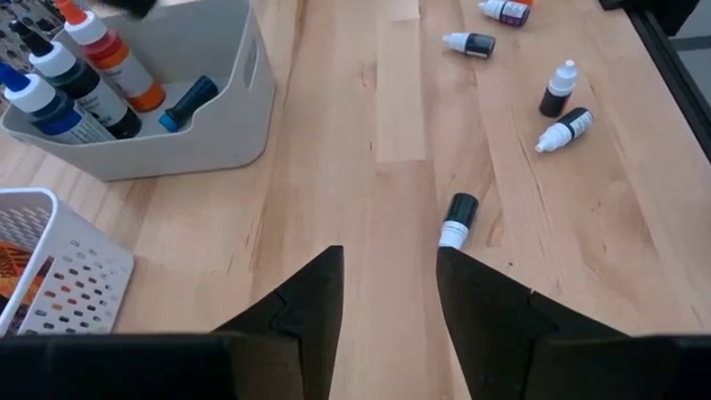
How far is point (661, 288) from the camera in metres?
0.223

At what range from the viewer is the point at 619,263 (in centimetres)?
23.4

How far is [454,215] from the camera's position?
0.254m

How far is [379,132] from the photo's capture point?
0.323 metres

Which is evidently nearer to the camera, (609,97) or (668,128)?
(668,128)

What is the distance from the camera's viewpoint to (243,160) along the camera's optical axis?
0.320 metres

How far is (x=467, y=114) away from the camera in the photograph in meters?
0.317

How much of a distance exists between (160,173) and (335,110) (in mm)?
170

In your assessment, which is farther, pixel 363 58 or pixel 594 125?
pixel 363 58

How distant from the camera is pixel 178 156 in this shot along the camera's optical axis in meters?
0.306

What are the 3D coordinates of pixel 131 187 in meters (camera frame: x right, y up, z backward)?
(-0.208, 0.012, -0.338)

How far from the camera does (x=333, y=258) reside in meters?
0.094

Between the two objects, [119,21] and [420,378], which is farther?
[119,21]

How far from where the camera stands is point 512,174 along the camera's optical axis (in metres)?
0.280

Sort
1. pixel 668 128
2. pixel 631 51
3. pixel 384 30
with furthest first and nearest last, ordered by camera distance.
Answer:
1. pixel 384 30
2. pixel 631 51
3. pixel 668 128

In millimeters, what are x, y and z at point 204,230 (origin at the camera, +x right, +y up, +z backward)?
(-124, -26, -300)

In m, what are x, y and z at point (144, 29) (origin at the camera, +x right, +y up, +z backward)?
(-0.202, 0.163, -0.347)

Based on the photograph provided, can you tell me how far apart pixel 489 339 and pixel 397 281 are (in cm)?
18.3

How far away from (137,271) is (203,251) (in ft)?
0.184

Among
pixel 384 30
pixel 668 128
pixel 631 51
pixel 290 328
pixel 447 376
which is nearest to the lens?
pixel 290 328

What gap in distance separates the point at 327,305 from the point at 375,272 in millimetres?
182

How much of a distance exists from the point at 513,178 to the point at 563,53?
0.496ft

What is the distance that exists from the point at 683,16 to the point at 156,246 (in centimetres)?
52.4
